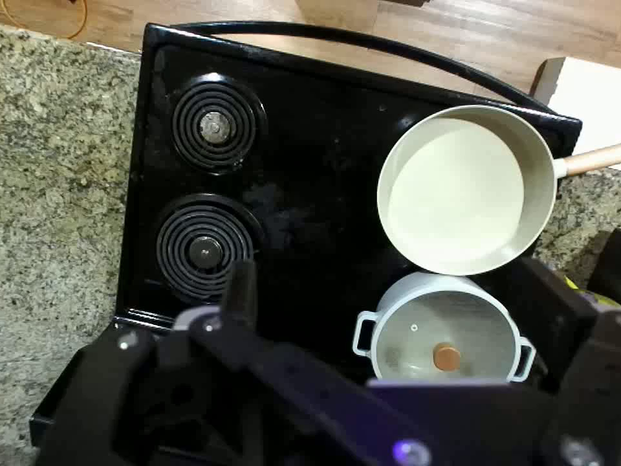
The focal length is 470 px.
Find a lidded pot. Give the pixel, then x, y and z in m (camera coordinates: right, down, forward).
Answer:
[443, 331], at (0.224, 0.166, 0.810)

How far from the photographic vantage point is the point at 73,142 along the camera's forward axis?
29.01 inches

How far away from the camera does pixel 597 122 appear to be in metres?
1.120

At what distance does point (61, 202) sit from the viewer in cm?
76.7

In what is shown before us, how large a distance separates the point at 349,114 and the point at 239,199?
209mm

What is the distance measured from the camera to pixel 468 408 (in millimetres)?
92

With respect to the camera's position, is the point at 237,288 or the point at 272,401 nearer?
the point at 272,401

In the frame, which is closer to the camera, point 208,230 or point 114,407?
point 114,407

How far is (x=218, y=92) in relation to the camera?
2.185 feet

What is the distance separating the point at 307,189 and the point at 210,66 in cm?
22.2

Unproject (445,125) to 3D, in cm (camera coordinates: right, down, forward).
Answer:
(18.6, -14.9, 66.4)

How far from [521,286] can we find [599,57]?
1867mm

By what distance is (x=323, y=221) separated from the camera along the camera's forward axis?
0.735 m

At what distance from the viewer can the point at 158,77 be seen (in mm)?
663

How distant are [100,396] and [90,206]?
753 mm

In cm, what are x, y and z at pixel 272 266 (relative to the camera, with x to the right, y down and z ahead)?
(-6.2, 5.5, 76.3)

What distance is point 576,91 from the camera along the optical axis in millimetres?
1107

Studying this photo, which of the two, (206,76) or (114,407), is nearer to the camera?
(114,407)

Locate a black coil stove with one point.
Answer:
(320, 143)

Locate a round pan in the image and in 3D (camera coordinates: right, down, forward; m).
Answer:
(456, 188), at (0.211, -0.065, 0.695)
